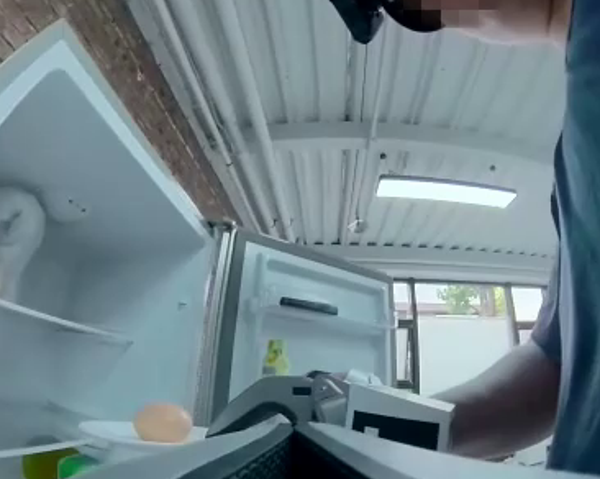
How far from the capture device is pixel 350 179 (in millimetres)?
2431

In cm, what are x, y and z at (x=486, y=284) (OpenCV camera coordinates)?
(299.6, 57.8, 339.9)

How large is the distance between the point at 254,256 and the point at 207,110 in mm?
1229

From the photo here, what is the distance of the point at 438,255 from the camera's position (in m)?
3.33

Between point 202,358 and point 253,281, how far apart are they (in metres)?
0.18

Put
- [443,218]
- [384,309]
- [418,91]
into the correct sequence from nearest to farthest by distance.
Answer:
1. [384,309]
2. [418,91]
3. [443,218]

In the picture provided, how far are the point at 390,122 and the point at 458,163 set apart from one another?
0.78m

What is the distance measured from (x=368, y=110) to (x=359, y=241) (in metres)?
1.96

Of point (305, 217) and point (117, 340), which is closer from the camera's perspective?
point (117, 340)

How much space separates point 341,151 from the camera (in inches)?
85.23

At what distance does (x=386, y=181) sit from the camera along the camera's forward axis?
1840 millimetres

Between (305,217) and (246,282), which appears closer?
(246,282)

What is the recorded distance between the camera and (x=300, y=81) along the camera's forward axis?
1.64 metres

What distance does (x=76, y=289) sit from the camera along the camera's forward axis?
1.709ft

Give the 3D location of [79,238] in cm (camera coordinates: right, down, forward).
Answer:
(-49.8, -3.0, 46.5)

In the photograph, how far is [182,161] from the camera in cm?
146.1

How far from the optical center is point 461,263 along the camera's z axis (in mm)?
3243

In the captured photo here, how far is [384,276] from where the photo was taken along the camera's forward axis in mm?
705

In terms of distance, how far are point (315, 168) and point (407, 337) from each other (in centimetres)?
264.4

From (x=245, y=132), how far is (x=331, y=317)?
157.6cm

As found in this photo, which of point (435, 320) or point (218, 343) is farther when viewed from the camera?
point (435, 320)

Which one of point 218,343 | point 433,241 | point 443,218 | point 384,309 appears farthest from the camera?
point 433,241

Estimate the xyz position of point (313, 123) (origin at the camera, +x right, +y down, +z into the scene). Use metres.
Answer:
(0.103, -0.883, 1.888)
